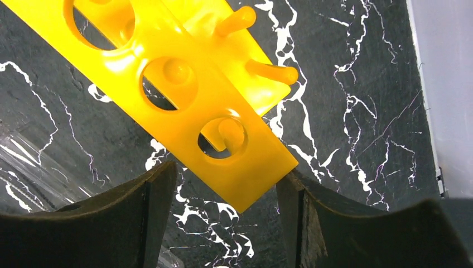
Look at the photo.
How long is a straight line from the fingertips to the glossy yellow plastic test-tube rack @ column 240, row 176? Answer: Approximately 1.6 inches.
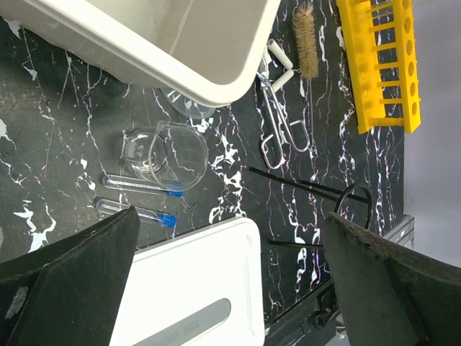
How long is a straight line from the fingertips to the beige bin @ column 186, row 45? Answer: Approximately 6.8 inches.
